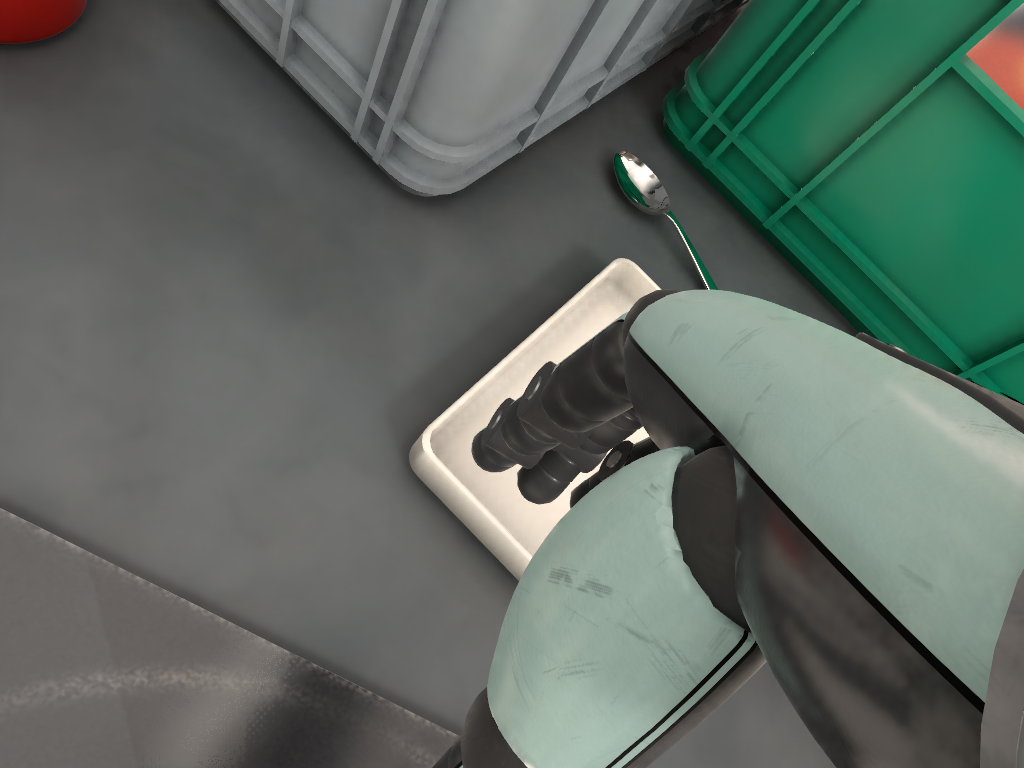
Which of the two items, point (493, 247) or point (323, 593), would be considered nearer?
point (323, 593)

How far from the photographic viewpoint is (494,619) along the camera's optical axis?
0.308 m

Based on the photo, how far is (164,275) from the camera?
315 millimetres

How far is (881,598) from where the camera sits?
6.2 cm

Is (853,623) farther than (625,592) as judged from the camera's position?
No

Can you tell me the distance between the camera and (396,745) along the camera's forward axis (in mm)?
267

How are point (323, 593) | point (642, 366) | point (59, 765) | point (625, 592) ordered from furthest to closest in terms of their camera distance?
point (323, 593), point (59, 765), point (642, 366), point (625, 592)

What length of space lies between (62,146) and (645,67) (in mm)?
329

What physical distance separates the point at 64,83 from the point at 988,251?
453mm

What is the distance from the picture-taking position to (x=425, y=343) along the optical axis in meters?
0.350

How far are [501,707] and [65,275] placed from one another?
0.908 feet

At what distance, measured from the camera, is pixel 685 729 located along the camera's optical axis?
0.094 m

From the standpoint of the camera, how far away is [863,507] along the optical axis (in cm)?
6.8

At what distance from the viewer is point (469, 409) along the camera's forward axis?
1.114ft

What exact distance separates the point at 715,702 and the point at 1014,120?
1.213ft

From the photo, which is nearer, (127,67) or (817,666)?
(817,666)

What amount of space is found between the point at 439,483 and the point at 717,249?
245mm

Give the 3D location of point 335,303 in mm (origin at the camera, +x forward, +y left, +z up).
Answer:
(341, 79, 36)

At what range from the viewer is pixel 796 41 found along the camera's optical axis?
39.6cm

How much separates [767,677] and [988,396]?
0.306 meters

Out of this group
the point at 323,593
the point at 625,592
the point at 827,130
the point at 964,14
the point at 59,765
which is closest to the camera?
the point at 625,592

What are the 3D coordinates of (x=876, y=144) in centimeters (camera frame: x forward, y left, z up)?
(40.1, -19.2, 12.6)

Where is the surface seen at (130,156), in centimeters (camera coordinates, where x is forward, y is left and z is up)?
(33.2, 16.6, 9.9)
